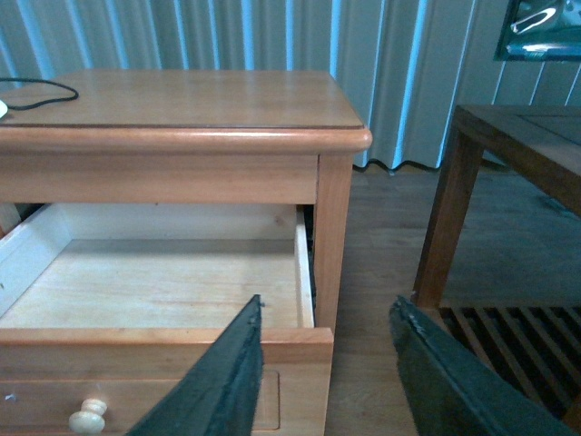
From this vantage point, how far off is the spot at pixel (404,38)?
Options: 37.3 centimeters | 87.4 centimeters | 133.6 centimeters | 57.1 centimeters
133.6 centimeters
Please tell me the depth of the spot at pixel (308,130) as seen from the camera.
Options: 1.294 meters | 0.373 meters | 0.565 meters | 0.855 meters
0.373 meters
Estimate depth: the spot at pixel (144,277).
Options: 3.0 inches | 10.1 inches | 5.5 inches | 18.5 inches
18.5 inches
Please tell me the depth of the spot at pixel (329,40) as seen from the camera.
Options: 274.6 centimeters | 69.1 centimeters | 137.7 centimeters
137.7 centimeters
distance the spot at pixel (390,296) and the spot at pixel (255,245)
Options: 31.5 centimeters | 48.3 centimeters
48.3 centimeters
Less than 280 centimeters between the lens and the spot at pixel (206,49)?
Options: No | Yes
Yes
